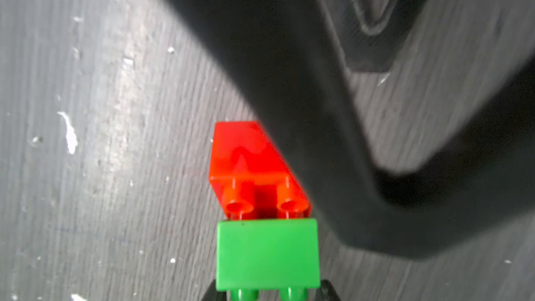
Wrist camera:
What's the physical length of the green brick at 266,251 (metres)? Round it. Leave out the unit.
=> 0.03
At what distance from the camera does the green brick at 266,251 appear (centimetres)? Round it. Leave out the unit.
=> 8
